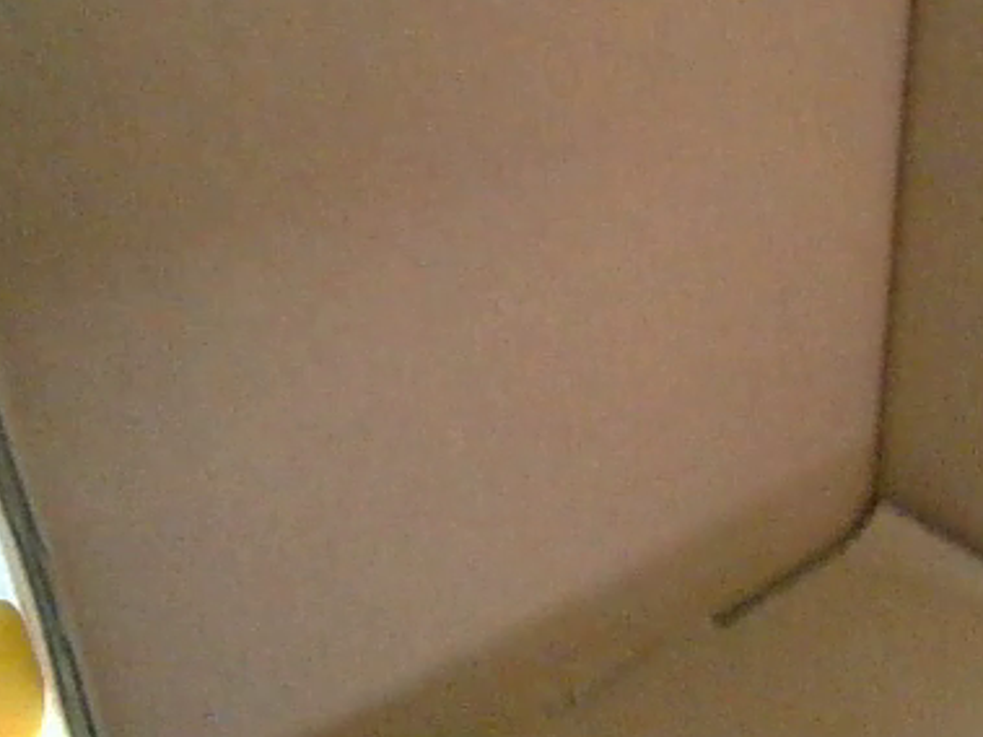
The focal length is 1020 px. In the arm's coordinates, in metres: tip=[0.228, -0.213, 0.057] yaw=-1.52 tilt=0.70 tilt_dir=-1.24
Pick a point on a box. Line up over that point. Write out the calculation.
Box: pixel (605, 247)
Where the gripper would land: (297, 466)
Offset right in the picture ≈ 0.050 m
Offset up in the picture ≈ 0.022 m
Picture right, in the arm's axes = (cos(yaw), sin(yaw)) = (cos(-1.52), sin(-1.52)) = (0.051, -0.999)
Picture up, in the arm's axes = (-sin(yaw), cos(yaw)) = (0.999, 0.051)
Move = offset right × picture right + offset up × picture up = 0.050 × (0.051, -0.999) + 0.022 × (0.999, 0.051) = (0.025, -0.049) m
New position = tip + move = (0.228, -0.213) + (0.025, -0.049) = (0.253, -0.262) m
Length of the move = √(0.025² + (-0.049)²) = 0.055 m
Lined up before the move (within 0.02 m)? 0.055 ≥ 0.02, so no
